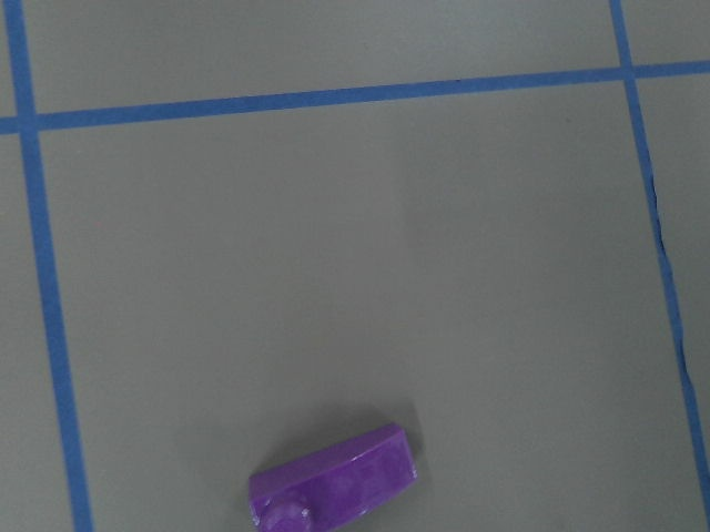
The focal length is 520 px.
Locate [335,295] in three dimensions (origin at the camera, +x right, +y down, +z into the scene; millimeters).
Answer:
(-12, 16, 321)

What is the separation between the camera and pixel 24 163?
0.952ft

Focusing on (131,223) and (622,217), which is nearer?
(131,223)

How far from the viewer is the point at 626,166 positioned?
1.204 feet

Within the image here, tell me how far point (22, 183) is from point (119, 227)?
2.24 inches

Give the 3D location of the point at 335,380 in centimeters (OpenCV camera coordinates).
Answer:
(-1.2, 6.9, 31.8)

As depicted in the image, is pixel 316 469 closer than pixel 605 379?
Yes

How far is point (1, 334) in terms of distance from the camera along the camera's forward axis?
0.927ft

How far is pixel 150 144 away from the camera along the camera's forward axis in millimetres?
304

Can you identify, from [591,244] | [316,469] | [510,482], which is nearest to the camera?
[316,469]

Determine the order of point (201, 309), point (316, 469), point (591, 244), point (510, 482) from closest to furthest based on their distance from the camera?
point (316, 469) → point (201, 309) → point (510, 482) → point (591, 244)

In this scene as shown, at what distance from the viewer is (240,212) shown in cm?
31.2

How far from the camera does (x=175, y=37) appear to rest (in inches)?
12.23

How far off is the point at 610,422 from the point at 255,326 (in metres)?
0.249

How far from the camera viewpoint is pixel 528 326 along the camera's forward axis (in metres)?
0.345

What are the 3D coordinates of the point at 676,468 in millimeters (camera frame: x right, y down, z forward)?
(225, 140, 361)

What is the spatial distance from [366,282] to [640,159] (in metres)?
0.221

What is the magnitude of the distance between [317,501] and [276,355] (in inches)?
3.36

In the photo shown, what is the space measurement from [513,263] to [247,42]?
0.725ft

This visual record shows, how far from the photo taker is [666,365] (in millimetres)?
364

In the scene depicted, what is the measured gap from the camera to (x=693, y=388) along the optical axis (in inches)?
14.46

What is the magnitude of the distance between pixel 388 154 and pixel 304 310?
0.114 m
